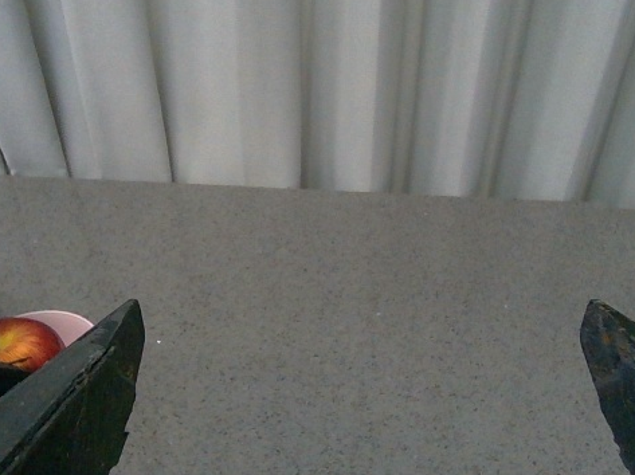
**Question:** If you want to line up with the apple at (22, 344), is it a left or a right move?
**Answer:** left

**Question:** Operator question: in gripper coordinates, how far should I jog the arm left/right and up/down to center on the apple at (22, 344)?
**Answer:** left 20.4 cm, then down 20.2 cm

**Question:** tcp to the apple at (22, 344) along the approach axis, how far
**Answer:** 18.6 cm

